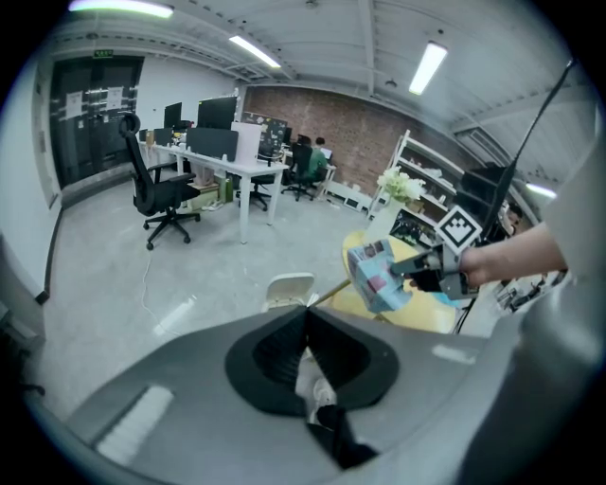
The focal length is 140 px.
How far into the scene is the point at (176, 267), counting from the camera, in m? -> about 0.943 m
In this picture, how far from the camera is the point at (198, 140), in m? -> about 1.002 m
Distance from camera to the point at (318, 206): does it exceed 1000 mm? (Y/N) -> Y
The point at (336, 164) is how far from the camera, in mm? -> about 3347 mm
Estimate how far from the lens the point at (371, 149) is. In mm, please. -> about 2901 mm
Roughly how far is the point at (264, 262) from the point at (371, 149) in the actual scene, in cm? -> about 344.4 cm
